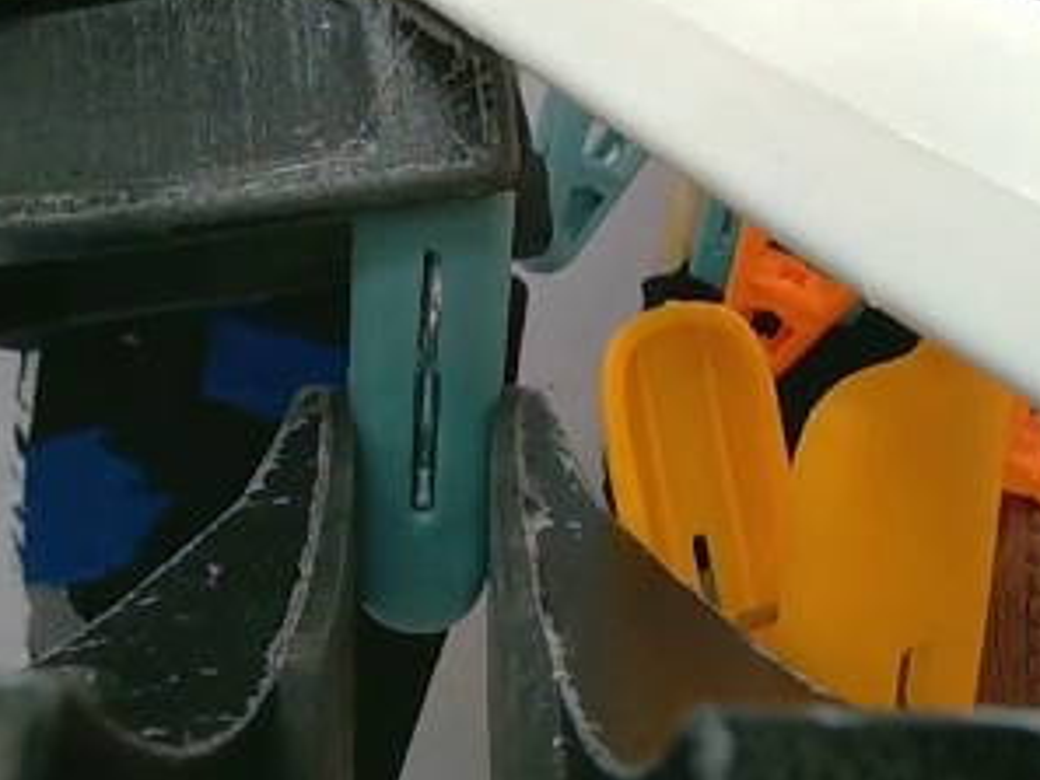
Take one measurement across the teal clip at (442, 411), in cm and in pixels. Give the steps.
True size ≈ 1.3 cm
Endpoints: (353, 408), (496, 414)
Size in the image = √((496 − 353)² + (414 − 408)²) = 143 px
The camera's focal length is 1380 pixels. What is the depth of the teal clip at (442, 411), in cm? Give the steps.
Depth = focal length × true size ÷ size in the image = 1380 × 1.3 ÷ 143 = 12.5 cm
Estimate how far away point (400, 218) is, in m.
0.12
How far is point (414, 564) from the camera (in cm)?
12.6
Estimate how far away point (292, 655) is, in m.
0.08
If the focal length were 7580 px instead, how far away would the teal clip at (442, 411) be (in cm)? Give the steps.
Depth = focal length × true size ÷ size in the image = 7580 × 1.3 ÷ 143 = 68.9 cm
